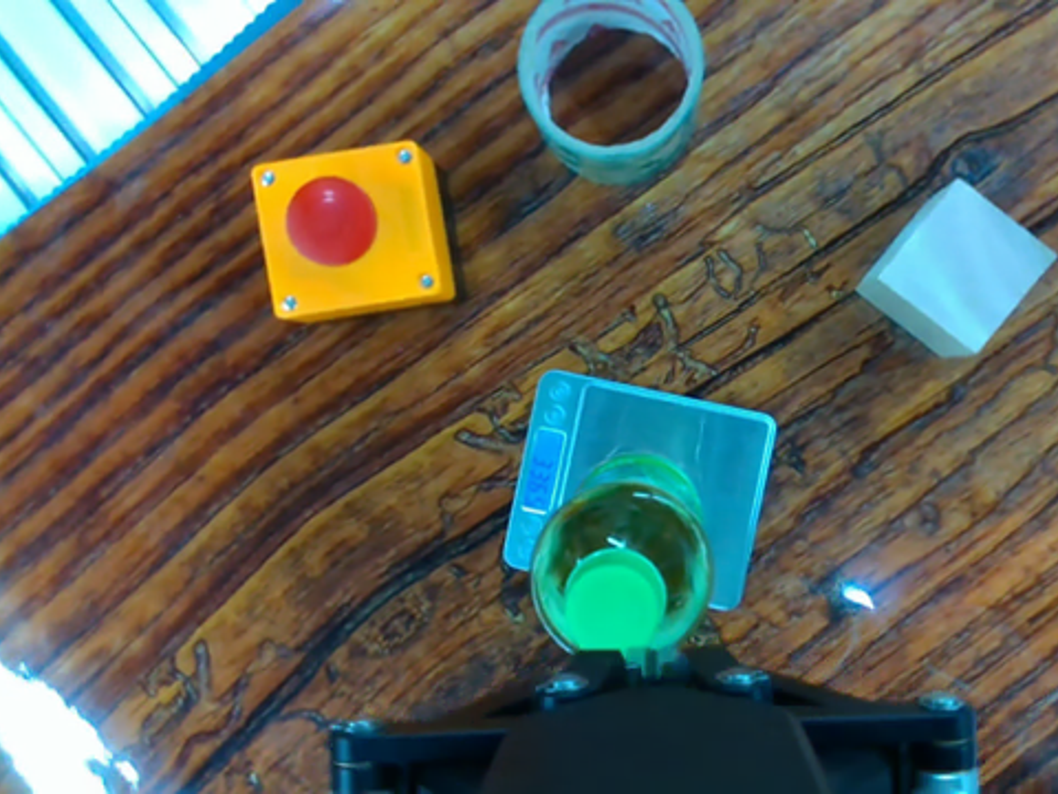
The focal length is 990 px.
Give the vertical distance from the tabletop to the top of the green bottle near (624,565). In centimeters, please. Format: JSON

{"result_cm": 22.6}

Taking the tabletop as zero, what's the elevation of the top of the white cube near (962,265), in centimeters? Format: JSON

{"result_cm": 6.3}

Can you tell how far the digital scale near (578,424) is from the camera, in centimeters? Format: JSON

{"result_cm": 51.7}

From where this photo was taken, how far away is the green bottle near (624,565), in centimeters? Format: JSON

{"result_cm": 30.5}

